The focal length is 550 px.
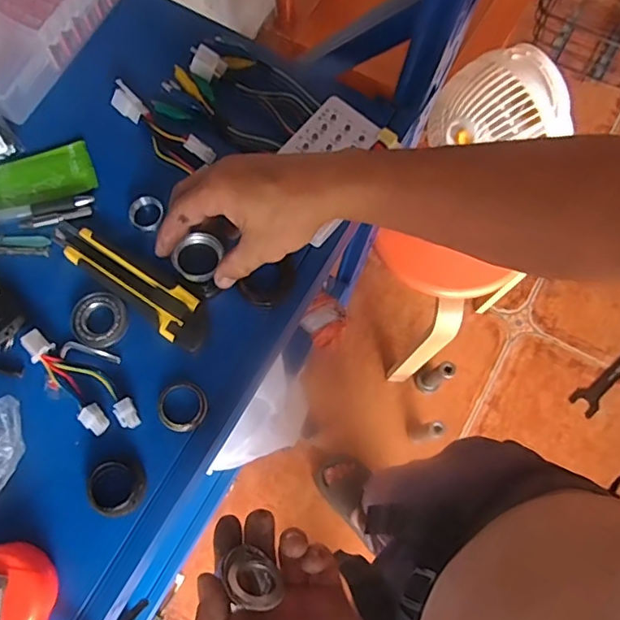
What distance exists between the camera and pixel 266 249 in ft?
1.253

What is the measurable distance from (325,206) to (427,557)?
27.3 centimetres

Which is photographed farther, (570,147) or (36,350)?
(36,350)

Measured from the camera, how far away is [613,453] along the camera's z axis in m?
1.289

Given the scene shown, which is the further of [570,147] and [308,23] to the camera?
[308,23]

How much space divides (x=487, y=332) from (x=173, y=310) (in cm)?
102.9

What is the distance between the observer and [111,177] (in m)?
0.458

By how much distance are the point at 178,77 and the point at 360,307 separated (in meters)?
0.888

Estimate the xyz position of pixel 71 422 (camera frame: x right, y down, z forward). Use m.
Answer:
(-0.183, 0.086, 0.397)

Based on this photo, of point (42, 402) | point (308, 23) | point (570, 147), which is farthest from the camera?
point (308, 23)

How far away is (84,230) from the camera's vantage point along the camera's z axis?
435 millimetres

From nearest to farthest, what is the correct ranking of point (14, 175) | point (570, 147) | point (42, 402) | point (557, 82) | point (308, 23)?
point (570, 147)
point (42, 402)
point (14, 175)
point (557, 82)
point (308, 23)

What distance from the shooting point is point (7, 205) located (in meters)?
0.448

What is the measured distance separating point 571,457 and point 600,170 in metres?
1.128

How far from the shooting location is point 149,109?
0.480m

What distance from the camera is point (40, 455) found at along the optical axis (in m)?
0.387

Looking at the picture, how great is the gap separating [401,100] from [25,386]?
396 mm

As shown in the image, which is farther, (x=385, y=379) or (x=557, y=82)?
(x=385, y=379)

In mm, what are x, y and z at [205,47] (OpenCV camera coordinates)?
(-94, -229, 484)

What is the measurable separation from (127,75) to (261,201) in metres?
0.221

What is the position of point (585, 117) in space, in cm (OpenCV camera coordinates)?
(68.2, -47.9, 147.1)

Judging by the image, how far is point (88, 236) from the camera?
17.13 inches

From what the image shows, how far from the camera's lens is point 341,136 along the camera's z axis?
46.3 centimetres
